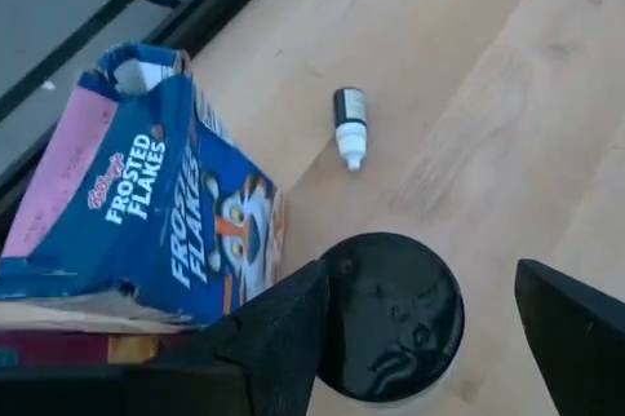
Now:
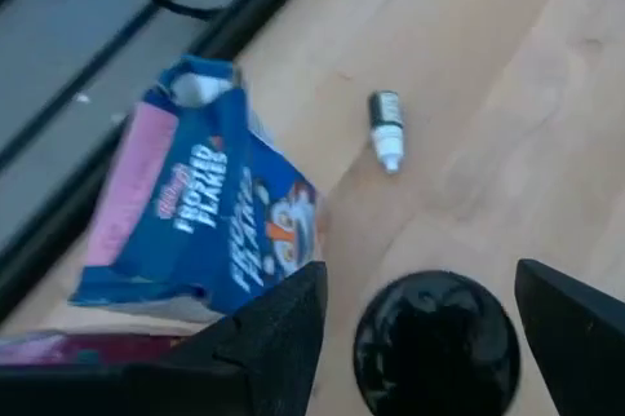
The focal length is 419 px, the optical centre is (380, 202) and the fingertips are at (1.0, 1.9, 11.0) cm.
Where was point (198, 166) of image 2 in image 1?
[134, 154]
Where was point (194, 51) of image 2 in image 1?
[153, 38]
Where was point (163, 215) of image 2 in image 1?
[92, 205]
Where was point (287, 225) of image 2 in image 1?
[238, 220]
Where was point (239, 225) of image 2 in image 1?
[182, 219]
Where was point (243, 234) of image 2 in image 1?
[186, 228]
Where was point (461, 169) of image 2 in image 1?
[424, 170]
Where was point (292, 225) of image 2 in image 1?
[244, 220]
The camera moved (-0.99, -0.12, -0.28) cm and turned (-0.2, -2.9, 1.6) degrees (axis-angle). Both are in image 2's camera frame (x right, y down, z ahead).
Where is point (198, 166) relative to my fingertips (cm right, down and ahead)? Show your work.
Match in image 1: (134, 154)
Lens distortion: small
With the camera's turn undone = (134, 154) rotated by (0.2, 2.9, -1.6) degrees = (160, 160)
Disparity in x = 160 - 198 = -38 px
Pixels from centre = 160 - 380 = -220 px
Depth = (focal length · move right - pixels from centre · move ahead) / disparity = (419 · (-0.99) - (-220) · (-0.28)) / (-38) = (-414.81 - 61.6) / (-38) = -476.41 / (-38) = 12.5 cm
Right of the camera = (x - centre x) · depth / focal length = (198 - 380) · 12.5 / 419 = -5.4 cm
Down from the camera = (y - centre y) · depth / focal length = (166 - 202) · 12.5 / 419 = -1.1 cm
From the fingertips = (right, down, depth) - fingertips = (-5.4, -1.1, 12.5) - (1.0, 1.9, 11.0) = (-6.4, -3.0, 1.5) cm
Is that point where the fingertips would close? no
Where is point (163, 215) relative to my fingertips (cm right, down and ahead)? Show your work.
Match in image 1: (92, 205)
Lens distortion: small
With the camera's turn undone = (92, 205) rotated by (0.2, 2.9, -1.6) degrees = (122, 211)
Disparity in x = 122 - 163 = -41 px
Pixels from centre = 122 - 380 = -258 px
Depth = (focal length · move right - pixels from centre · move ahead) / disparity = (419 · (-0.99) - (-258) · (-0.28)) / (-41) = (-414.81 - 72.24) / (-41) = -487.05 / (-41) = 11.9 cm
Right of the camera = (x - centre x) · depth / focal length = (163 - 380) · 11.9 / 419 = -6.2 cm
Down from the camera = (y - centre y) · depth / focal length = (215 - 202) · 11.9 / 419 = 0.4 cm
From the fingertips = (right, down, depth) - fingertips = (-6.2, 0.4, 11.9) - (1.0, 1.9, 11.0) = (-7.2, -1.5, 0.9) cm
Is that point where the fingertips would close? no
